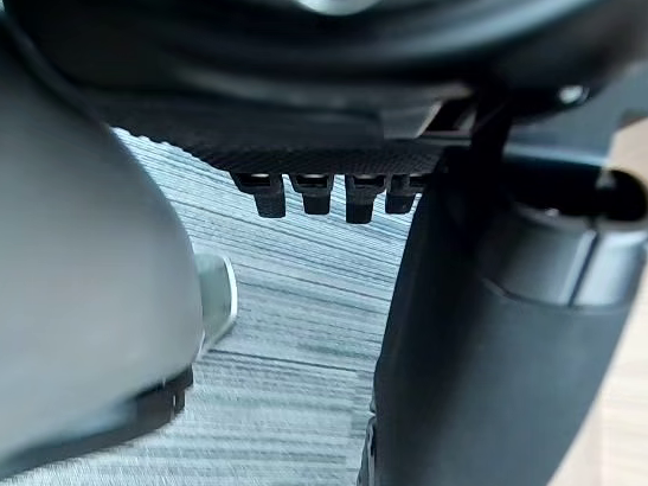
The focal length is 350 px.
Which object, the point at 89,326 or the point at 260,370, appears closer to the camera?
the point at 89,326

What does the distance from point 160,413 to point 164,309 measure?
0.193 feet

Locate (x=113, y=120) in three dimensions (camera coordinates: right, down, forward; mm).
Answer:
(-34, -19, 61)

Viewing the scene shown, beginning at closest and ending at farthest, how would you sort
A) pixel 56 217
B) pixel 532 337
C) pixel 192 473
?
pixel 532 337 → pixel 56 217 → pixel 192 473

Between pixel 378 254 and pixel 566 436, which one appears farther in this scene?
pixel 378 254

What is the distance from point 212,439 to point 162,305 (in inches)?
15.38

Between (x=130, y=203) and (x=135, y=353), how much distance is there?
0.173 feet

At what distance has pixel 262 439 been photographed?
17.90 inches

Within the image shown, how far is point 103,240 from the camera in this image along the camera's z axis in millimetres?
96

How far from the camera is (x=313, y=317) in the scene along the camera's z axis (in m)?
0.520

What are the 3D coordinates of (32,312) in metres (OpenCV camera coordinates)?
(-0.067, 0.016, 0.084)

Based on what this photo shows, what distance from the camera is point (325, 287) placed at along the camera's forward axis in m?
0.538

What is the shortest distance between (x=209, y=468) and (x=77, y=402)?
1.294 ft

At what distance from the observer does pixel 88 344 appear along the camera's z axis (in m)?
0.102

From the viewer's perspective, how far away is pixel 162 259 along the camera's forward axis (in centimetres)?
12.0

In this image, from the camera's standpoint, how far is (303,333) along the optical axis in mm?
509

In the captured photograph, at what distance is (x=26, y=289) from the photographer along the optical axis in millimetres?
81

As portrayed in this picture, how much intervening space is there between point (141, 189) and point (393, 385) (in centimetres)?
8.9

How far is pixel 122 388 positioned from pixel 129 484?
379mm

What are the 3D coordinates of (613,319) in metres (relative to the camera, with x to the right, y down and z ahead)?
(0.039, 0.010, 0.045)

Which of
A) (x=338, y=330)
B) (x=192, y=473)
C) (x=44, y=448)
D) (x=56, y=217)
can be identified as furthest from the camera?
(x=338, y=330)

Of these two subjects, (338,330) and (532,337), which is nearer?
(532,337)

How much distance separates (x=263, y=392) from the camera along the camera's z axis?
1.541ft
